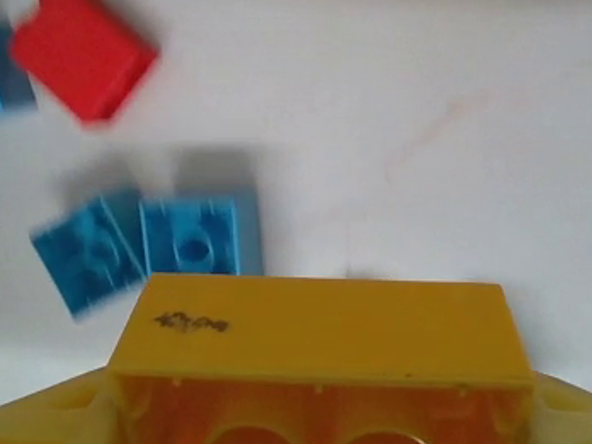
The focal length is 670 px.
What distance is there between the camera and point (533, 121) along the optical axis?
197 mm

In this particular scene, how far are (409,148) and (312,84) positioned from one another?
3.7 centimetres

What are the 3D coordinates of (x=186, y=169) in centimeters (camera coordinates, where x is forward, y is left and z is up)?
(22.8, 3.7, 1.8)

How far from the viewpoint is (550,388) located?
8.6cm

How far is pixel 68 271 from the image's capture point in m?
0.227

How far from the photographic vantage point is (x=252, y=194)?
221 mm

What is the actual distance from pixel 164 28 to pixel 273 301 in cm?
15.4

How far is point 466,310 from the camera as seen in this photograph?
0.089 metres

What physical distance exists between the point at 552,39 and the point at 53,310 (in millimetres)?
197

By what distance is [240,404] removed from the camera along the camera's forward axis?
0.279 ft

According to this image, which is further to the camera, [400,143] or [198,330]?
[400,143]

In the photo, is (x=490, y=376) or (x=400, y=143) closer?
(x=490, y=376)

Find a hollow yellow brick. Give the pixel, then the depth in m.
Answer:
(315,337), 0.083 m

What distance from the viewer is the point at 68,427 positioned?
0.076m

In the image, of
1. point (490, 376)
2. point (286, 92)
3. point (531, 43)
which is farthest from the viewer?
point (286, 92)

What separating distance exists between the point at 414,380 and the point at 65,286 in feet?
0.568

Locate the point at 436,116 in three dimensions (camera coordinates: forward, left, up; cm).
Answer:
(20.4, -4.3, 3.3)

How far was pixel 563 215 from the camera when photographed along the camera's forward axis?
20.1 cm
